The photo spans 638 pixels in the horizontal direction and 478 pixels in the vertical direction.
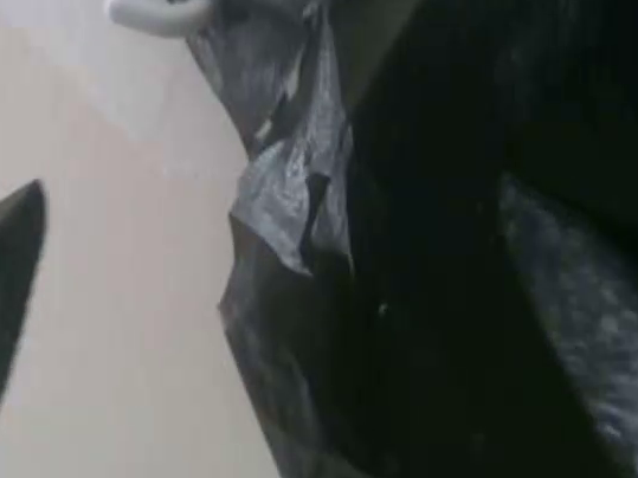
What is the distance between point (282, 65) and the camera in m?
0.143

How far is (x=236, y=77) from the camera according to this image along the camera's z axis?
150mm

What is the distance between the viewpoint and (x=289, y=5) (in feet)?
0.454

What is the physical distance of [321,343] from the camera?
0.363ft
